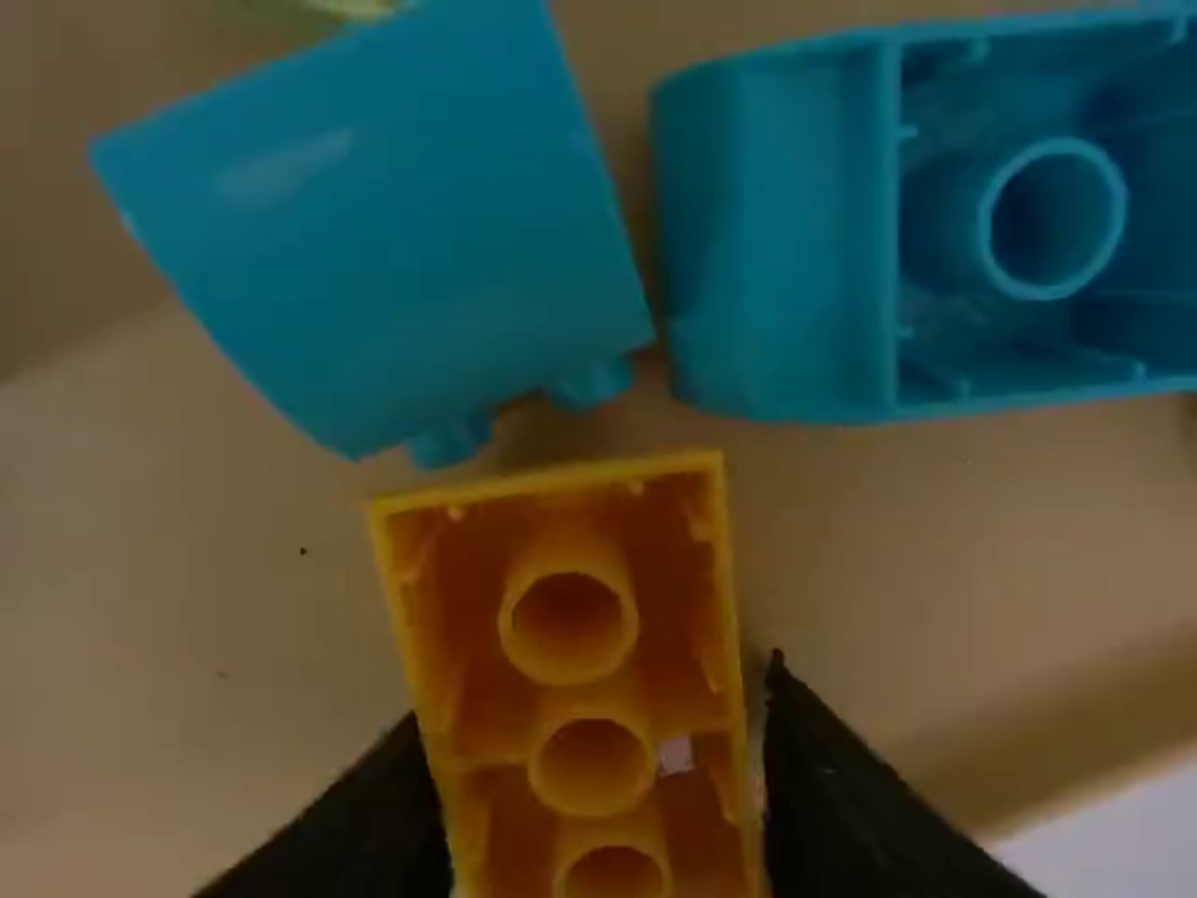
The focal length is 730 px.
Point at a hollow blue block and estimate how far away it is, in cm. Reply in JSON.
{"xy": [380, 214], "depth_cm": 5.2}
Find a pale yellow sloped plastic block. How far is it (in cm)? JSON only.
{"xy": [563, 607], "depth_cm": 7.6}
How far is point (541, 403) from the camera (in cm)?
8.6
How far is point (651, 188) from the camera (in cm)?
8.0
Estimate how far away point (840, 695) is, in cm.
10.0
